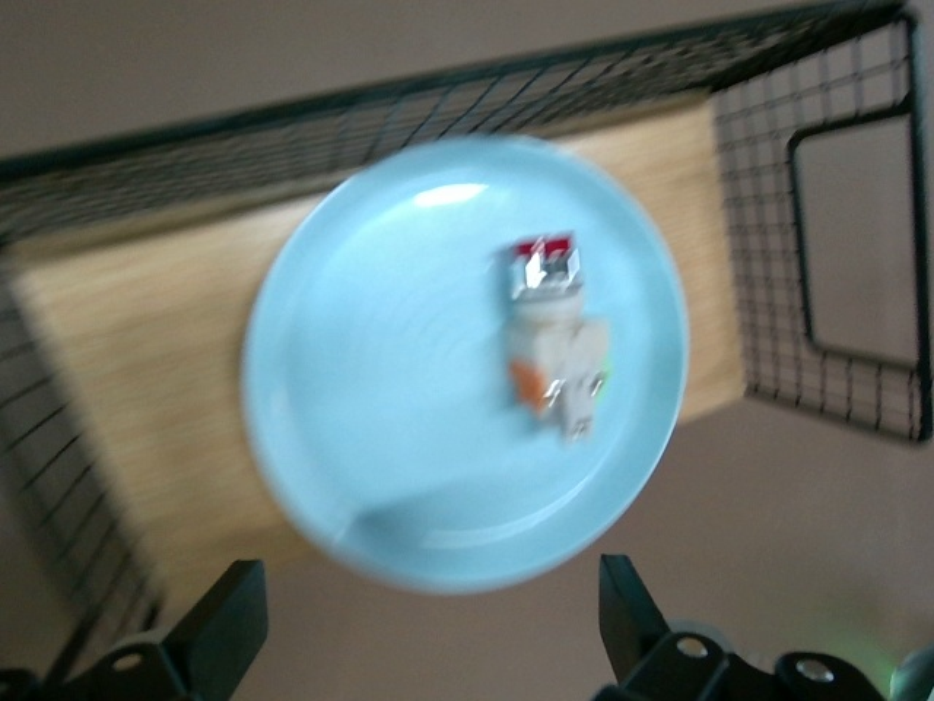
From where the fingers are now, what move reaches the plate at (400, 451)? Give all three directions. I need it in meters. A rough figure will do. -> left 0.02, then up 0.02, then forward 0.08
